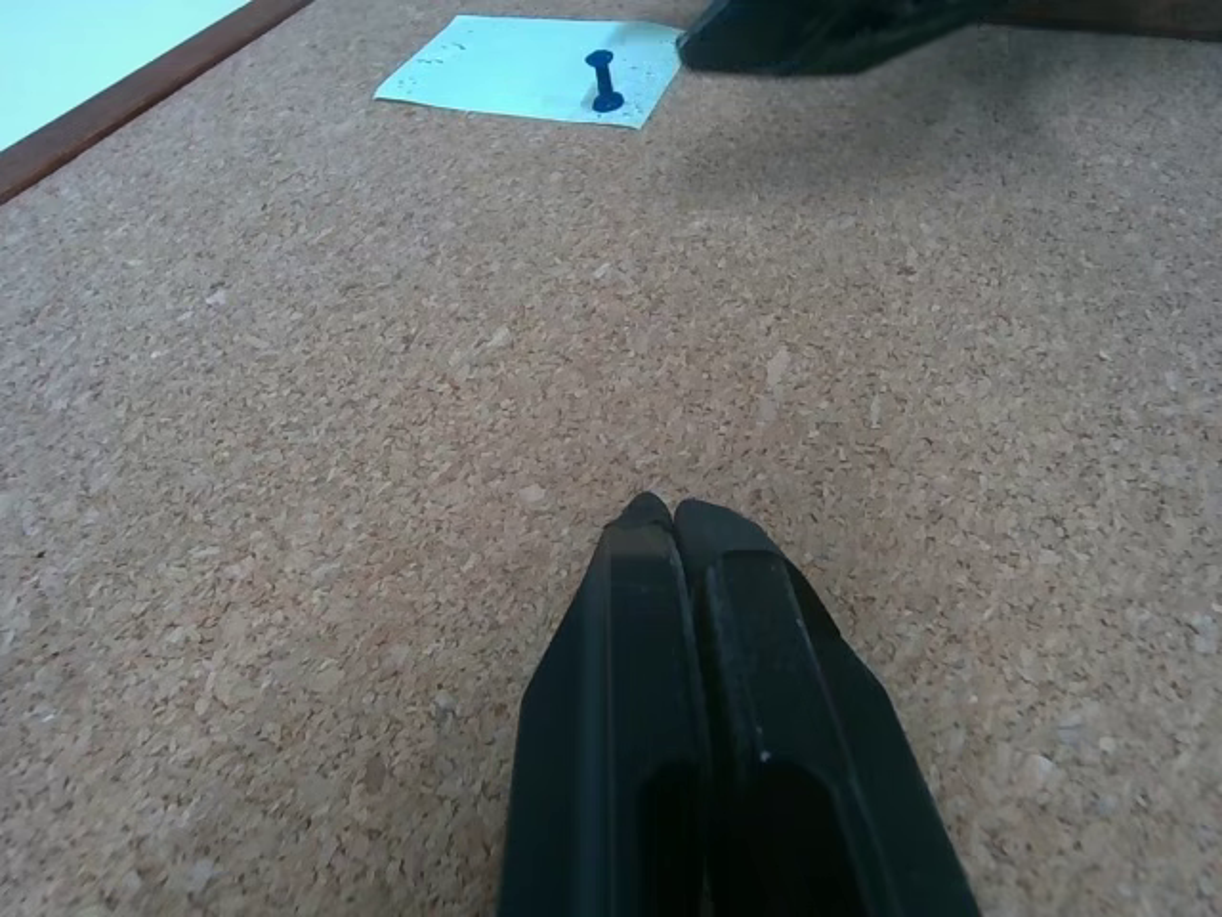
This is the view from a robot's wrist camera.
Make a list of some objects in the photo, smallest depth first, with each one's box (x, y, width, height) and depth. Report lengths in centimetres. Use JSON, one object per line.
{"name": "cork board", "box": [0, 0, 1222, 917], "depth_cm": 13.0}
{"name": "blue push pin", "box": [586, 50, 38, 63], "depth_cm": 18.4}
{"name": "light blue paper note", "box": [374, 15, 308, 113], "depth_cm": 20.2}

